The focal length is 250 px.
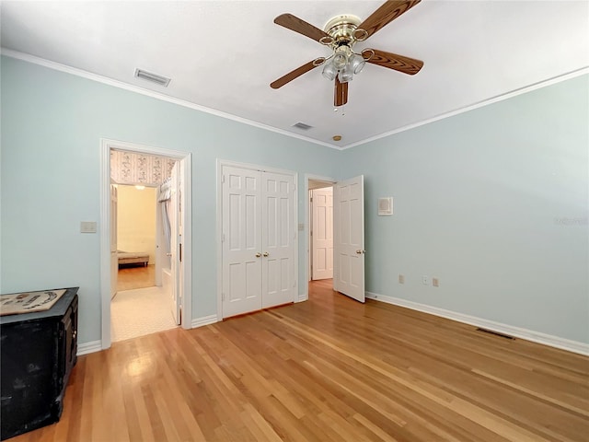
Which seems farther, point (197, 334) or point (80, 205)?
point (197, 334)

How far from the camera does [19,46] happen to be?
214cm

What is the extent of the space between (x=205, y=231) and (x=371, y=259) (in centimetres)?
285

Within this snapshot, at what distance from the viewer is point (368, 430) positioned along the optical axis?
1562mm

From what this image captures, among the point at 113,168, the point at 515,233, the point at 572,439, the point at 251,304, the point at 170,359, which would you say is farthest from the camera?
the point at 113,168

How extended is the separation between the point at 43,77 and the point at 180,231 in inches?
76.6

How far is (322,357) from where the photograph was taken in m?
2.43

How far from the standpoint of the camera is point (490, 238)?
3076 millimetres

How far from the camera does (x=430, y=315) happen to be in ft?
11.6

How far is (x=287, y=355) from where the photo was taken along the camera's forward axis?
2.46 meters

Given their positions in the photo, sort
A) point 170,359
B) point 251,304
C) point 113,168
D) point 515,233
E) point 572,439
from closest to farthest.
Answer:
1. point 572,439
2. point 170,359
3. point 515,233
4. point 251,304
5. point 113,168

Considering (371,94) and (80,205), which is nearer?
(80,205)

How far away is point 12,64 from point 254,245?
300 cm

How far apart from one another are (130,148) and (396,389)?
3.46 m

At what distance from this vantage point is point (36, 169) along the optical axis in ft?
7.50

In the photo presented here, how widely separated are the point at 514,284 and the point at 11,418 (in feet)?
15.1

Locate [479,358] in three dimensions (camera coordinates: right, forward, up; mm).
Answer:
(1815, 2412, -1347)

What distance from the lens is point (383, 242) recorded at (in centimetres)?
423

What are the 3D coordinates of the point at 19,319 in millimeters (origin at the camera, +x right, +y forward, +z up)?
(-1784, 1601, -643)

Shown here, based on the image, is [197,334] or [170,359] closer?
[170,359]

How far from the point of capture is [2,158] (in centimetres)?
216

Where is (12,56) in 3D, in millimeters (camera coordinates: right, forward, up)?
(-2524, 2205, 1470)

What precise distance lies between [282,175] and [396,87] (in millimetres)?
1993
